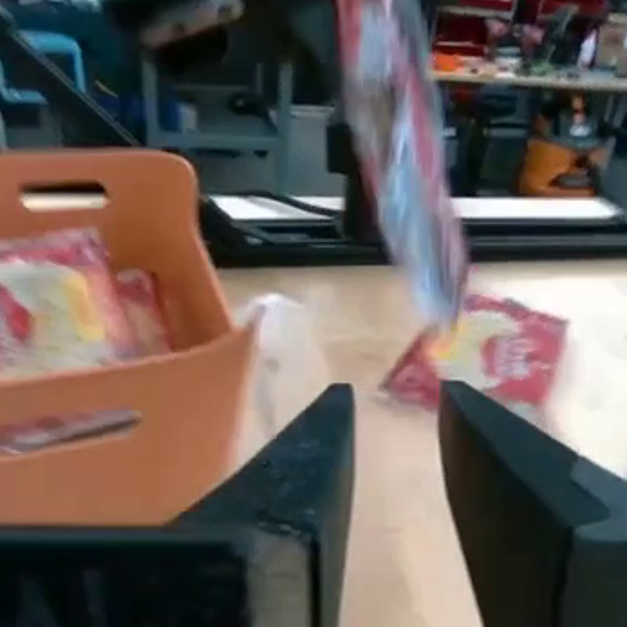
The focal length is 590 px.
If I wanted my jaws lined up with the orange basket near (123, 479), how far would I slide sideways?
107 mm left
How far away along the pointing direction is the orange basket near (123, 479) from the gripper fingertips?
122 mm
